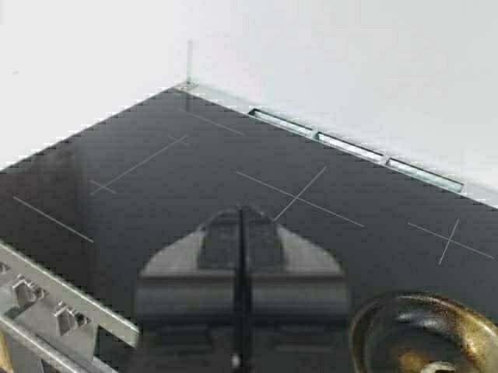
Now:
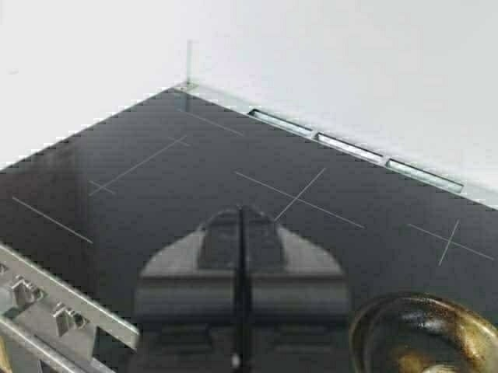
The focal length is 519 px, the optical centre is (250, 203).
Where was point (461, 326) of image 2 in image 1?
[461, 325]
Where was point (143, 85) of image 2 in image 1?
[143, 85]
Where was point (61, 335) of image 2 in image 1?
[61, 335]
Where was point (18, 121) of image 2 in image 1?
[18, 121]
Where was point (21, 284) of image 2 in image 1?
[22, 284]
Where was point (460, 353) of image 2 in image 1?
[460, 351]
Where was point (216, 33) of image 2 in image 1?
[216, 32]
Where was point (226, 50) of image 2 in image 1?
[226, 50]
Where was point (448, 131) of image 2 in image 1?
[448, 131]
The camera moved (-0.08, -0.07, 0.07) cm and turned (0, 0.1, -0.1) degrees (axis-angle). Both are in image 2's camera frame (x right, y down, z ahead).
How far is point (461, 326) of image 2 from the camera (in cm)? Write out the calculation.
Match in image 1: (461, 325)
Lens distortion: small
With the camera's turn undone = (461, 325) rotated by (0, -0.1, 0.1) degrees = (460, 325)
Shift in x = 460 - 461 = -1 px, too small to triangulate
Depth by eye: about 60.8 cm
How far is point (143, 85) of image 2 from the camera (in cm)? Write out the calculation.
Match in image 1: (143, 85)
Lens distortion: small
With the camera's turn undone = (143, 85) rotated by (0, -0.1, 0.1) degrees = (142, 85)
Shift in x = 142 - 143 = -1 px, too small to triangulate
Depth by eye: about 110.6 cm
